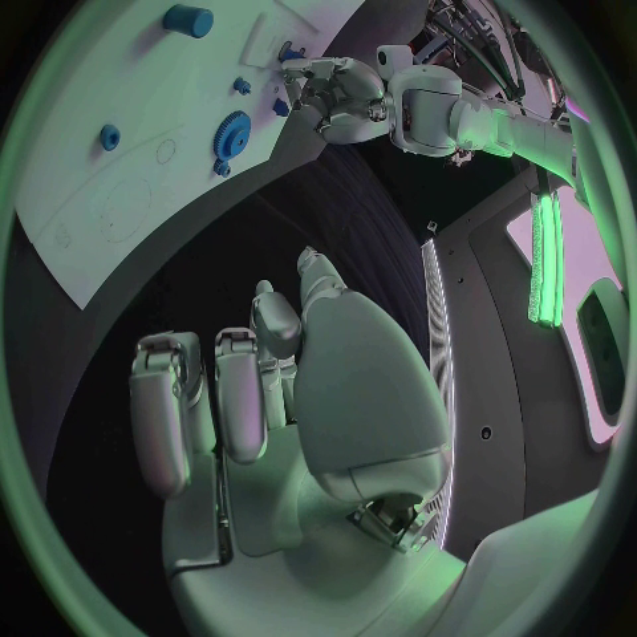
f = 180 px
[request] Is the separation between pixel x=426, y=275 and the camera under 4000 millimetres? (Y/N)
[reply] Y
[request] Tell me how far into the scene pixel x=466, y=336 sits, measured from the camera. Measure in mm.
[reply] Approx. 1196 millimetres
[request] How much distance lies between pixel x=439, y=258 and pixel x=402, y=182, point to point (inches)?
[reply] Approx. 45.0 inches
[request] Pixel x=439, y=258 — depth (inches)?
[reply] Approx. 81.3 inches
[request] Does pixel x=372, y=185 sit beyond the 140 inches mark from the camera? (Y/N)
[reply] N
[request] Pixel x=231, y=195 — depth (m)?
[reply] Approx. 0.316 metres
